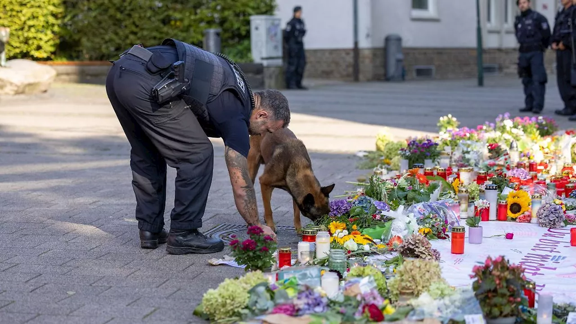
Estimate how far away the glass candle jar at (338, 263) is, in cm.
494.1
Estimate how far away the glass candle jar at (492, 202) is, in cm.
671.5
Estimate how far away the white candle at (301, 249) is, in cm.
521.1
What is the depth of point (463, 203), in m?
6.648
